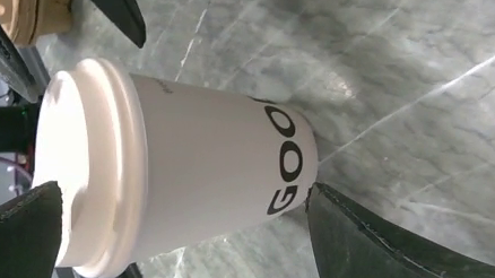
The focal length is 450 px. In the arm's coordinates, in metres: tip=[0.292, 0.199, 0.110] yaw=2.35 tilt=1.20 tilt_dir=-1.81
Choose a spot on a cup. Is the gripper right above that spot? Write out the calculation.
Cup: at (162, 166)
Where the gripper would land: (360, 181)
Gap right in the picture ≈ -0.012 m
Gap up in the picture ≈ 0.008 m
Picture right, in the arm's axes = (cos(yaw), sin(yaw)) = (cos(2.35), sin(2.35)) = (-0.703, 0.711)
Picture up, in the arm's axes = (-sin(yaw), cos(yaw)) = (-0.711, -0.703)
Move = gap right × picture right + gap up × picture up = -0.012 × (-0.703, 0.711) + 0.008 × (-0.711, -0.703) = (0.003, -0.014) m
Goal = tip + move = (0.292, 0.199) + (0.003, -0.014) = (0.295, 0.185) m
Length of the move = √(0.003² + (-0.014)²) = 0.014 m
Lined up (within 0.02 m)? 0.014 < 0.02, so yes
